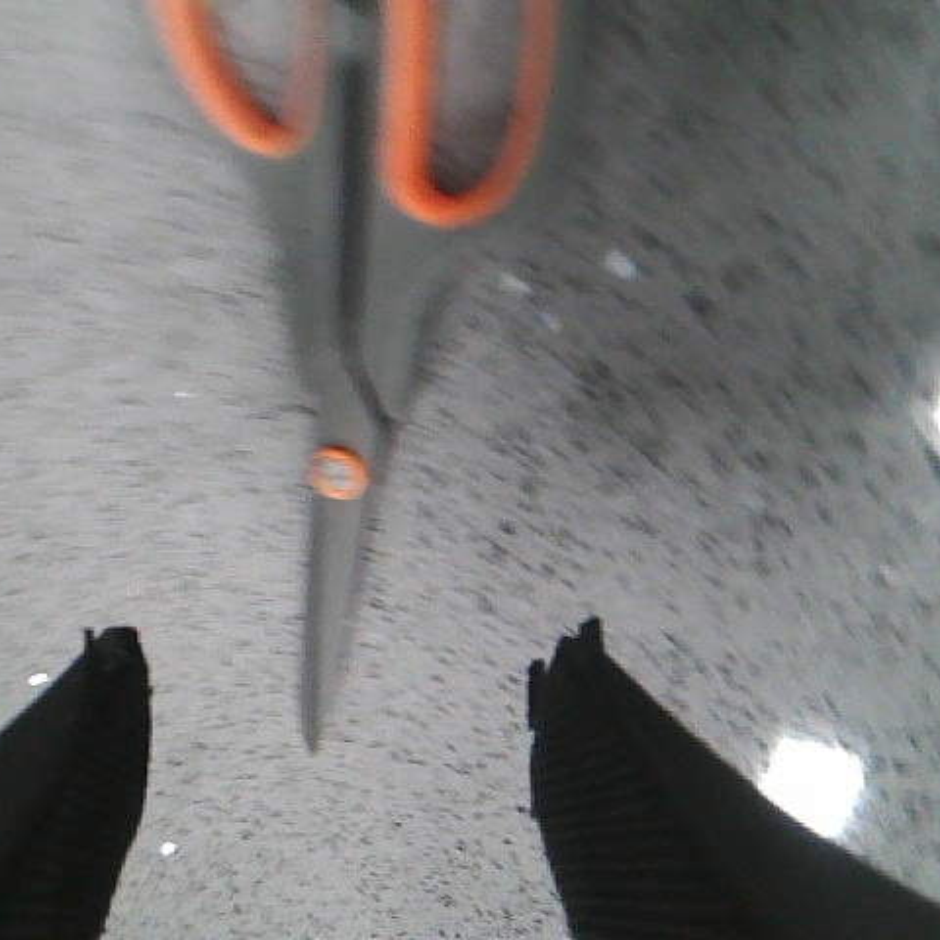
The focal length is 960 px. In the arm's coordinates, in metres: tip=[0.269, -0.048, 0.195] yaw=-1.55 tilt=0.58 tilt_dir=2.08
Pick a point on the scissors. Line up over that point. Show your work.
Scissors: at (369, 230)
Going straight down, the gripper lands at: (548, 422)
Gap right in the picture ~ -0.038 m
Gap up in the picture ~ 0.025 m
Picture right, in the arm's axes = (cos(yaw), sin(yaw)) = (cos(-1.55), sin(-1.55)) = (0.021, -1.000)
Picture up, in the arm's axes = (-sin(yaw), cos(yaw)) = (1.000, 0.021)
Move = gap right * picture right + gap up * picture up = -0.038 * (0.021, -1.000) + 0.025 * (1.000, 0.021) = (0.024, 0.039) m
Goal = tip + move = (0.269, -0.048) + (0.024, 0.039) = (0.293, -0.009) m
Distance to move = sqrt(0.024**2 + 0.039**2) = 0.046 m
Lined up before the move (within 0.02 m)? 0.046 >= 0.02, so no
